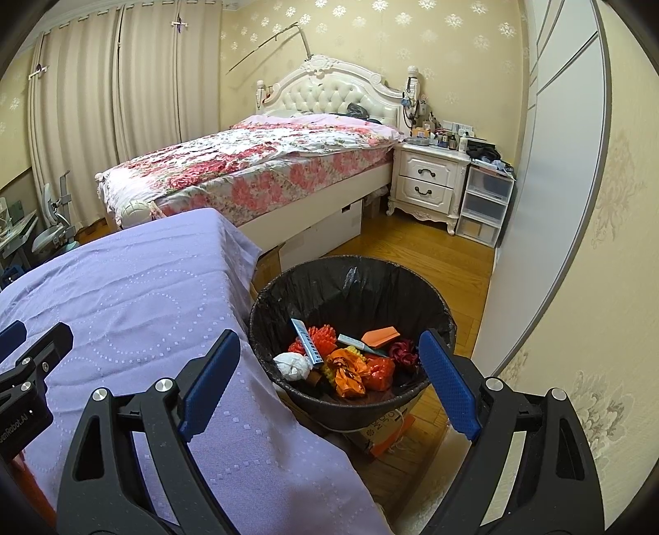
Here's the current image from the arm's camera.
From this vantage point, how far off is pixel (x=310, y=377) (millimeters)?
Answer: Close to 357 millimeters.
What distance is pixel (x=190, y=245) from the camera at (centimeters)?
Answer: Pixel (x=190, y=245) sits about 32.3 centimeters away.
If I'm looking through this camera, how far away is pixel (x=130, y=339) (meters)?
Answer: Its depth is about 0.184 meters.
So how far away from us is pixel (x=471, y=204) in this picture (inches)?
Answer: I'd say 59.5 inches.
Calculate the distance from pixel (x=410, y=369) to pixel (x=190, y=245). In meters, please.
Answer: 0.371 meters
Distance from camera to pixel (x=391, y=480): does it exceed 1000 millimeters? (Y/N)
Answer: N
